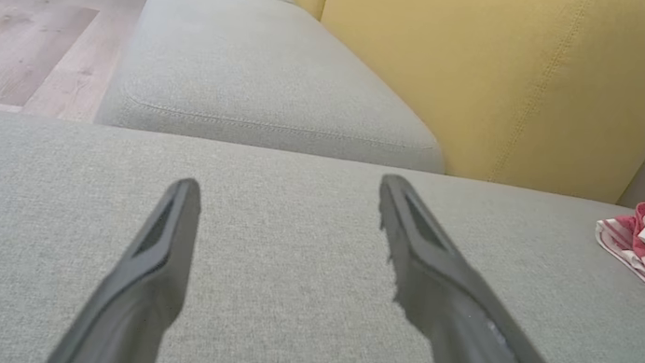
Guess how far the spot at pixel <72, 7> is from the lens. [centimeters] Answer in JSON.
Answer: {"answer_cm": 204.8}
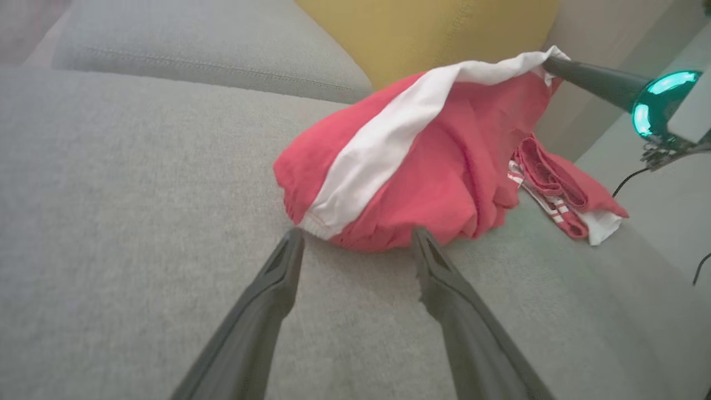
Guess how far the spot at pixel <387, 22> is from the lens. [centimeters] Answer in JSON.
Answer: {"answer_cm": 62.0}
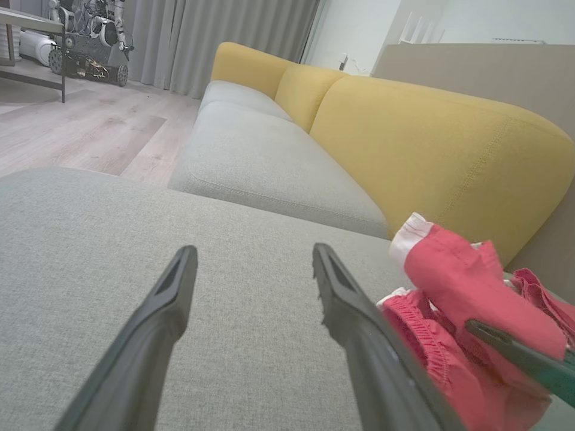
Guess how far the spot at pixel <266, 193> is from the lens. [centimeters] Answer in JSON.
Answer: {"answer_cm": 66.0}
